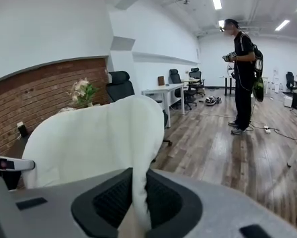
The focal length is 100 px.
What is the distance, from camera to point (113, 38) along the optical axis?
106.2cm

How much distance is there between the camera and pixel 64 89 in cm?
99.7

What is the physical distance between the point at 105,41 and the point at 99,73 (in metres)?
0.472

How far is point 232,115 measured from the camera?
199.4 cm

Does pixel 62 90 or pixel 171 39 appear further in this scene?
pixel 171 39

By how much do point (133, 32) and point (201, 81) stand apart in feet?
12.058

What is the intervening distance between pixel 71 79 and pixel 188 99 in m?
3.101

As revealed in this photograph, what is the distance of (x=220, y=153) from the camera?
1147 mm

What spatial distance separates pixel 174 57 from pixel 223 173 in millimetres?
3029

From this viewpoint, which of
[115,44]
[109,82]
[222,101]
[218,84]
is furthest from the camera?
[218,84]

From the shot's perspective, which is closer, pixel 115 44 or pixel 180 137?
pixel 115 44

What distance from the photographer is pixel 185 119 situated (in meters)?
2.217

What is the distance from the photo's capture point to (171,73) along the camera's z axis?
2802 mm

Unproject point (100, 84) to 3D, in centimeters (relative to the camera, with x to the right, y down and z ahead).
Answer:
(-71.8, -53.0, 137.2)

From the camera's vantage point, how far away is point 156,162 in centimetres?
121.6

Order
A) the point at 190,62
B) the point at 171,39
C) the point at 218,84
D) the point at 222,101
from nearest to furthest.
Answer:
1. the point at 171,39
2. the point at 222,101
3. the point at 190,62
4. the point at 218,84

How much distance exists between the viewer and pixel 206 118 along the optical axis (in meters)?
2.102

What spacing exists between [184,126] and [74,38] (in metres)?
2.222

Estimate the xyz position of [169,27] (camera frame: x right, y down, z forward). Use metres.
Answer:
(0.684, -2.725, 2.393)

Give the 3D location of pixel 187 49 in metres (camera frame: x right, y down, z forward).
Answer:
(1.593, -2.719, 3.431)

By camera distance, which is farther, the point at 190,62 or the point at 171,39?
the point at 190,62

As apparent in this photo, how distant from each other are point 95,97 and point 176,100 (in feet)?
8.410

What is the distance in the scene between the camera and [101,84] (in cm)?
138.3
